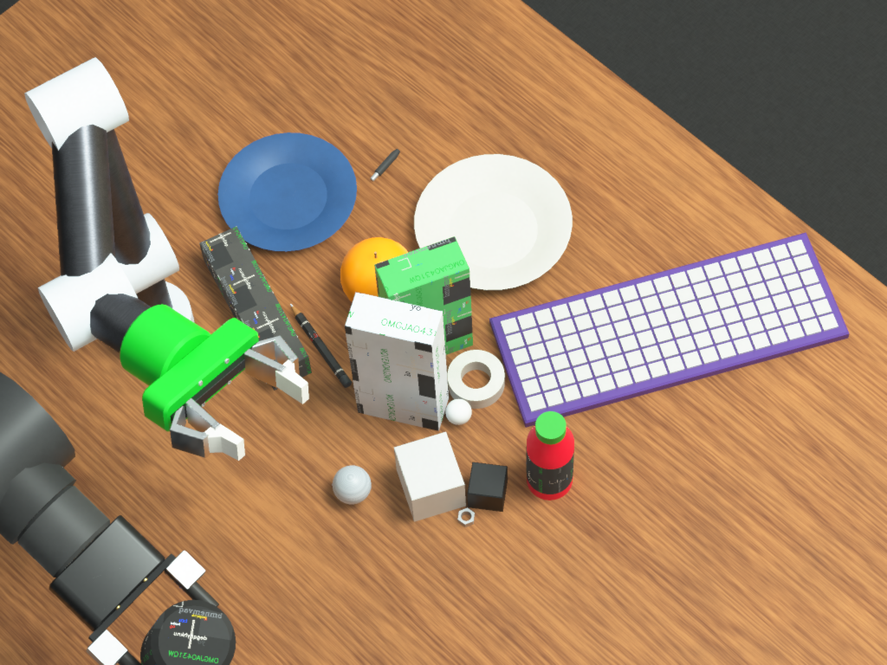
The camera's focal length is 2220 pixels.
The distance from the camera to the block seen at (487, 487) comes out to 225cm.
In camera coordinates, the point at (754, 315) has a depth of 235cm.
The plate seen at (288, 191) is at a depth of 246cm.
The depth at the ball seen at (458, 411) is 230cm.
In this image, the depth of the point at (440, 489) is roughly 223cm.
